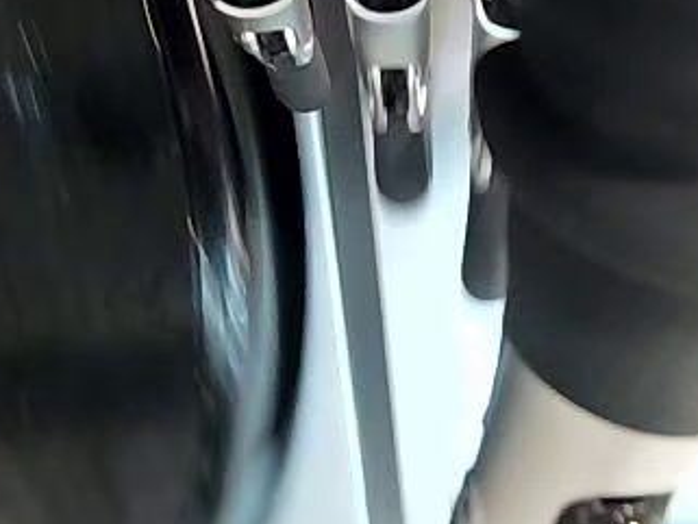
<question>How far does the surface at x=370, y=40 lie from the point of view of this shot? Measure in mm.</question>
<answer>The depth is 143 millimetres.</answer>
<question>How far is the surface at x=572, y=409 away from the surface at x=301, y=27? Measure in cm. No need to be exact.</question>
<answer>Looks like 9 centimetres.</answer>
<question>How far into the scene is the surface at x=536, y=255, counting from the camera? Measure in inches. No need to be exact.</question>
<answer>3 inches or so.</answer>
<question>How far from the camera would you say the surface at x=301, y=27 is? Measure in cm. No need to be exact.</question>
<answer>I'd say 13 centimetres.</answer>
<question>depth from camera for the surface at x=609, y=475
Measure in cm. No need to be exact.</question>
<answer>About 8 centimetres.</answer>
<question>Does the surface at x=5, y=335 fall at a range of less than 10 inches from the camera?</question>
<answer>Yes.</answer>
